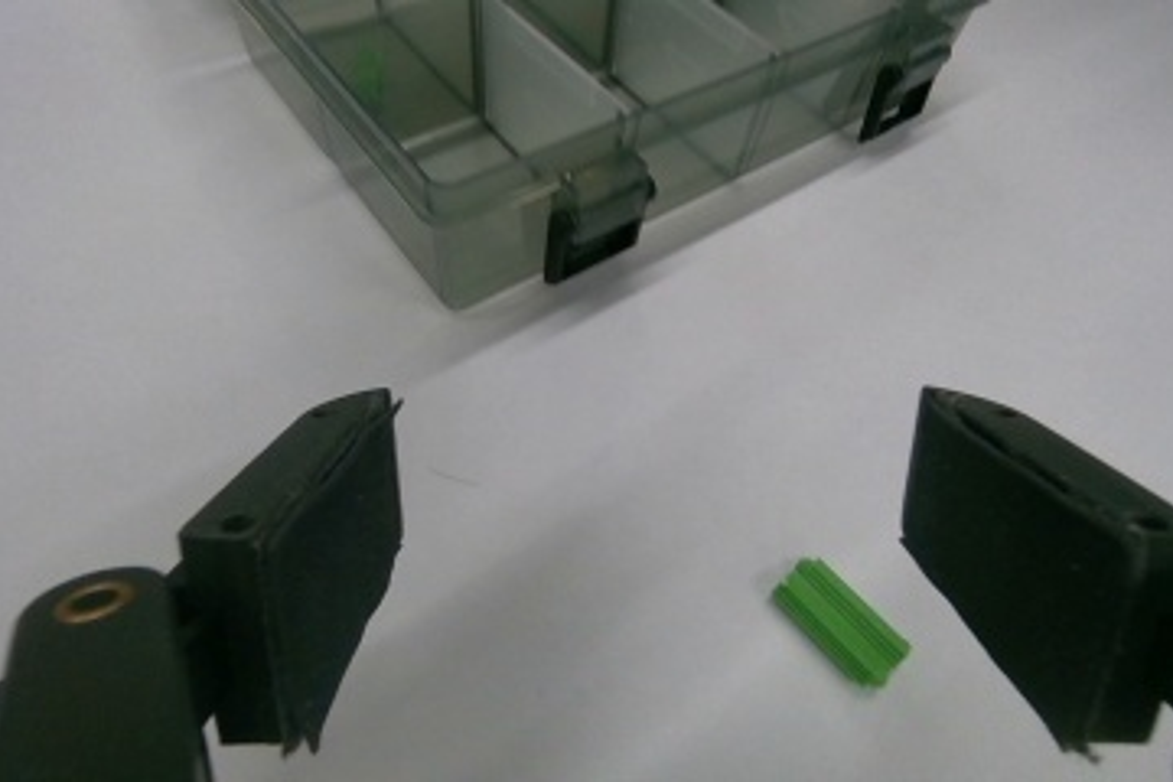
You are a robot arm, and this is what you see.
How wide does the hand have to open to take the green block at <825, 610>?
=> 12 mm
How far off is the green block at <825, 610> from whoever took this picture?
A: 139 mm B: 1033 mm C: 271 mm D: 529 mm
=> A
